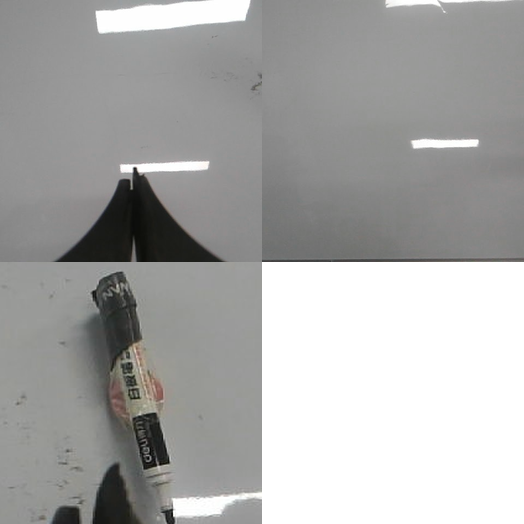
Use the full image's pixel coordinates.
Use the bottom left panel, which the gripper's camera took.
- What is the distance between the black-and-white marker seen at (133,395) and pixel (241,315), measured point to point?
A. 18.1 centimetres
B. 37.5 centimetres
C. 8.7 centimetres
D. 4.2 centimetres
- C.
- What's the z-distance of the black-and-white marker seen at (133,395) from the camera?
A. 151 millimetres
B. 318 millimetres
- B.
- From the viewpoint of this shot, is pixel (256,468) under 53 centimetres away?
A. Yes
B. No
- A.
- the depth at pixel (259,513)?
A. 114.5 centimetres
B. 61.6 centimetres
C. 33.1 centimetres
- C.
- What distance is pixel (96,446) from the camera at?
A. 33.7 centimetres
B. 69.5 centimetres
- A.
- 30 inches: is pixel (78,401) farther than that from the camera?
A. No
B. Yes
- A.
